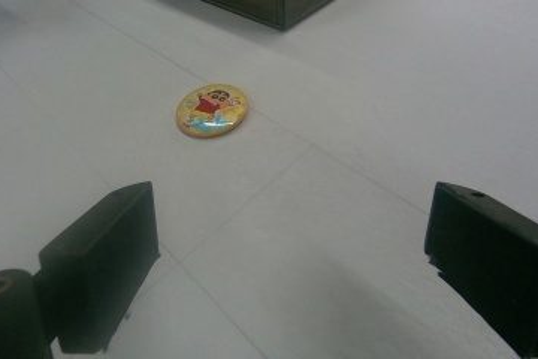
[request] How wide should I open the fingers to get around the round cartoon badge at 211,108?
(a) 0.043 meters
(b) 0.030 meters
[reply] (a) 0.043 meters
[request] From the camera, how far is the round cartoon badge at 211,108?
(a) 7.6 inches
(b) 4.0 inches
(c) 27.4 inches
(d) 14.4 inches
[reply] (a) 7.6 inches
